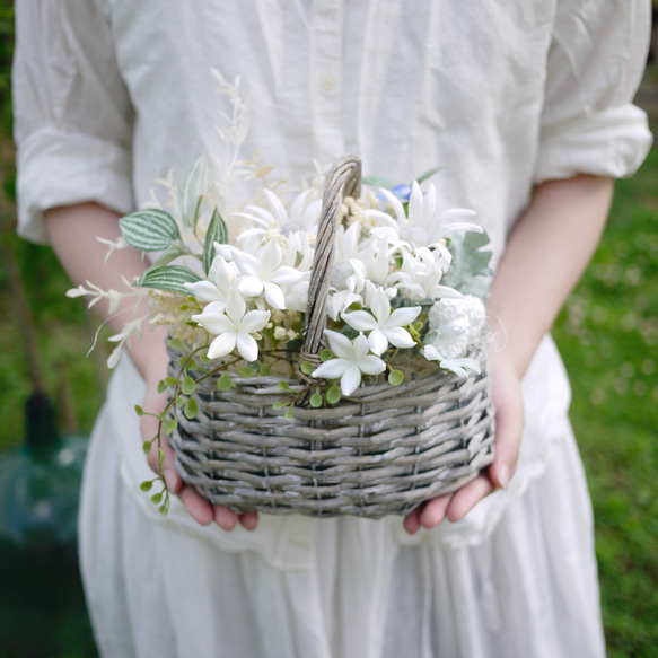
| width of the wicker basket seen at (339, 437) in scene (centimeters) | 22.1 |
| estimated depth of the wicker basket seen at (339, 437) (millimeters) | 628 |
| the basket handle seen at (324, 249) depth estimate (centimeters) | 58.7 |
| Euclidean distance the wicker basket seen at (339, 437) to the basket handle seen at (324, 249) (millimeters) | 130 |
